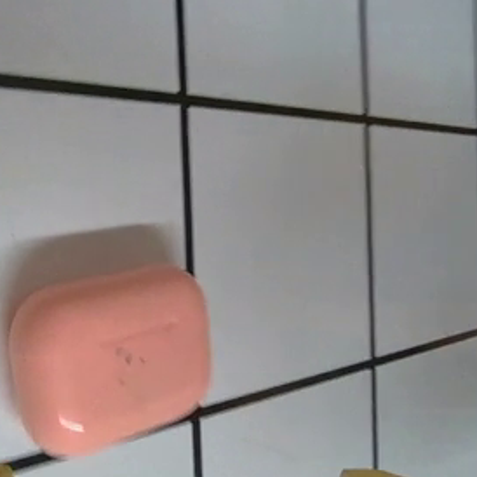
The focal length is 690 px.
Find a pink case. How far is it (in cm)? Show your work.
Position in the image: (108, 350)
Endpoints: (96, 277), (127, 436)
Size in pixels = √((127 - 96)² + (436 - 277)²) = 162 px
Actual size ≈ 4.3 cm
Depth = focal length × actual size / size in pixels = 690 × 4.3 / 162 = 18.3 cm
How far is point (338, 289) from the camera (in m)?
0.270
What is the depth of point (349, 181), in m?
0.274
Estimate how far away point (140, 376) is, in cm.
18.0
